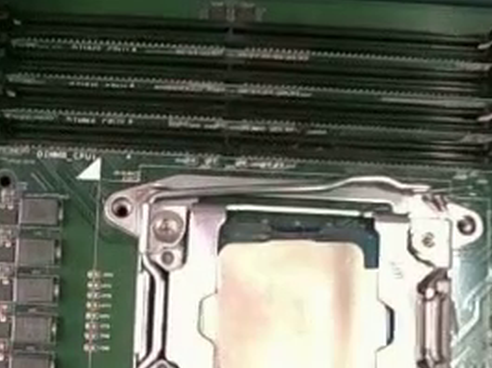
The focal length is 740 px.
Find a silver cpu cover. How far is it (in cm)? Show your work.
Pixel: (268, 324)
Opposite edges: (136, 318), (451, 323)
Size in the image = √((451 - 136)² + (323 - 318)²) = 315 px
Real size ≈ 8.3 cm
Distance from the camera = focal length × real size / size in the image = 740 × 8.3 / 315 = 19.5 cm
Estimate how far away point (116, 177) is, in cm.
20.1
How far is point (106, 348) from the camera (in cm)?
19.7
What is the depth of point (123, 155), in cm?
20.2
